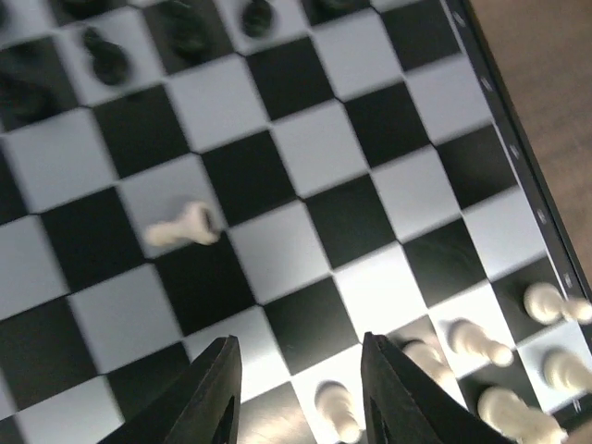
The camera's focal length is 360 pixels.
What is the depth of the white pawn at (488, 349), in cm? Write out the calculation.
True size ≈ 2.6 cm
Edges: (450, 330), (511, 361)
Size in pixels = √((511 − 450)² + (361 − 330)²) = 68 px
Distance = focal length × true size ÷ size in pixels = 360 × 2.6 ÷ 68 = 13.8 cm
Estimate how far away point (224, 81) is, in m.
0.146
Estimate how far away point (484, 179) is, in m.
0.160
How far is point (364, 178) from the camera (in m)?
0.152
